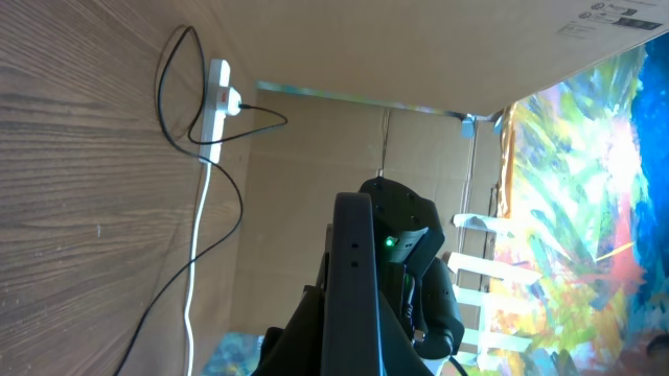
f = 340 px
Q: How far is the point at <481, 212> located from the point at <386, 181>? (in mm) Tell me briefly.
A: About 1021 millimeters, straight-line.
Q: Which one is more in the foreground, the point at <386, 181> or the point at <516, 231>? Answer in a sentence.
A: That would be the point at <386, 181>.
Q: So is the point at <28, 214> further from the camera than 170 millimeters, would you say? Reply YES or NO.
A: YES
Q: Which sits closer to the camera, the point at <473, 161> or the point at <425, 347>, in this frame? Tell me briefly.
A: Closer: the point at <425, 347>
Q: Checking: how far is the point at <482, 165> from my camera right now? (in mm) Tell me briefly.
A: Maybe 1177 millimeters.
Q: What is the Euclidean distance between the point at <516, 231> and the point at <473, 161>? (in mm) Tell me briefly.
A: roughly 292 millimeters
